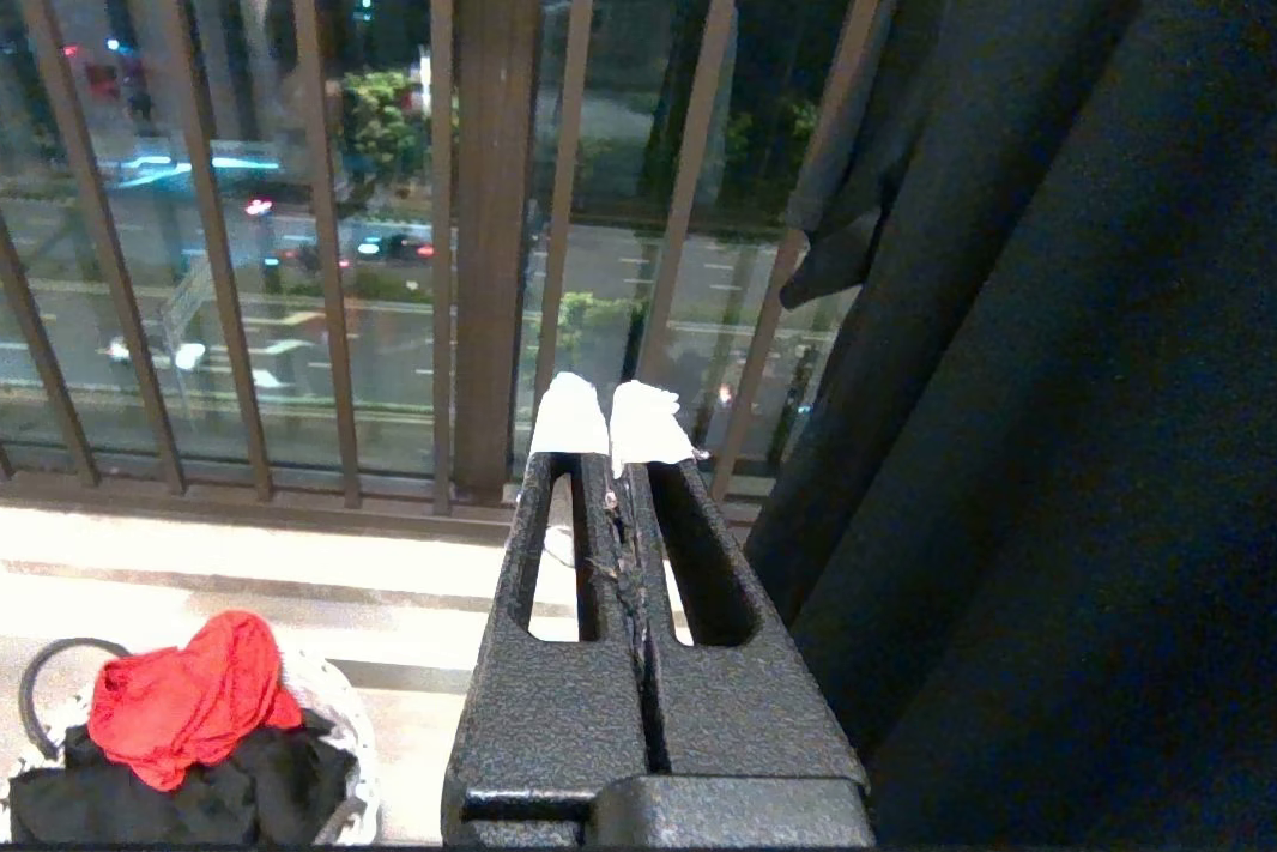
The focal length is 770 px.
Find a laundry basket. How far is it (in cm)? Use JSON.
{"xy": [314, 681], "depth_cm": 90.1}
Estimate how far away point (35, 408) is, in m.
1.15
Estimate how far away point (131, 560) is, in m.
1.12
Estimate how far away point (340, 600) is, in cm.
118.2
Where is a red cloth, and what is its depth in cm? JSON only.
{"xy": [181, 699], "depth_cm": 83.3}
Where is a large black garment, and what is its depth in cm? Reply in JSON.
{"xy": [261, 801], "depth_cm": 78.5}
